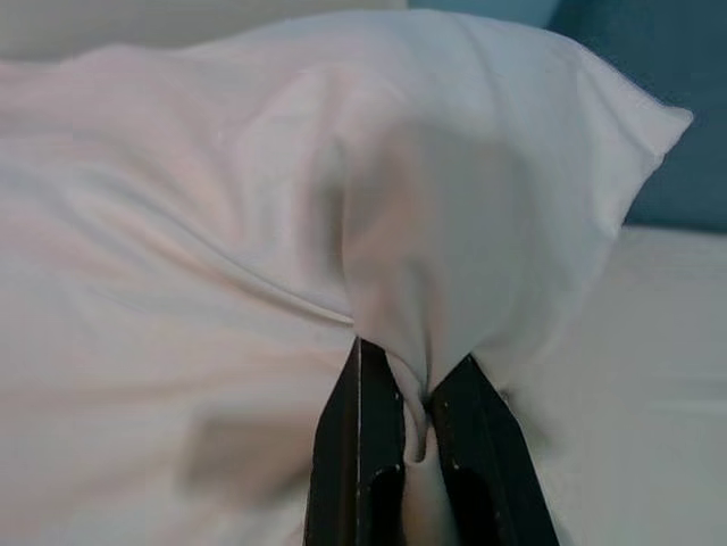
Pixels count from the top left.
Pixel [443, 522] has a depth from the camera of 6.7 cm.
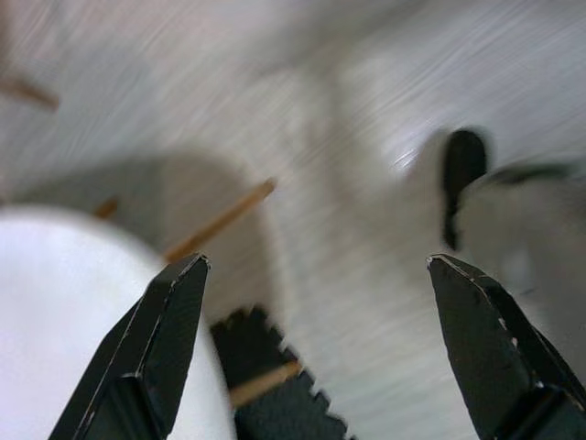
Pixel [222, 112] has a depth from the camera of 64.6 cm.
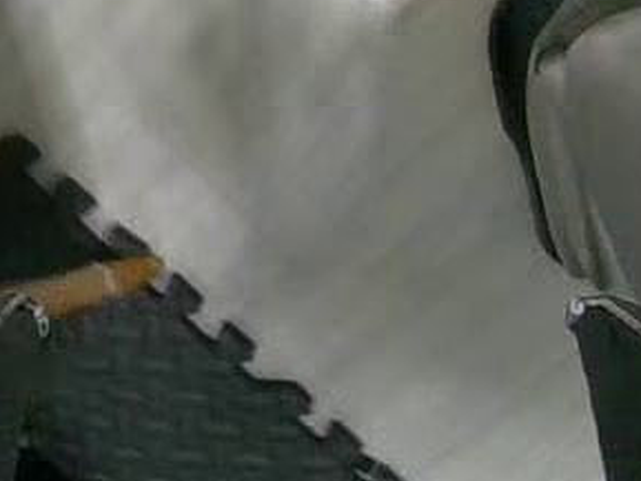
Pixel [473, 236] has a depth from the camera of 65.2 cm.
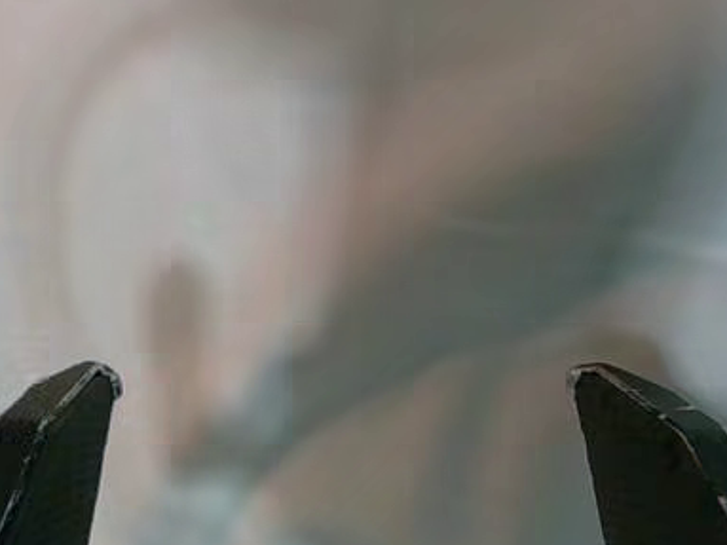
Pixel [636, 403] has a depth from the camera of 9.6 cm.
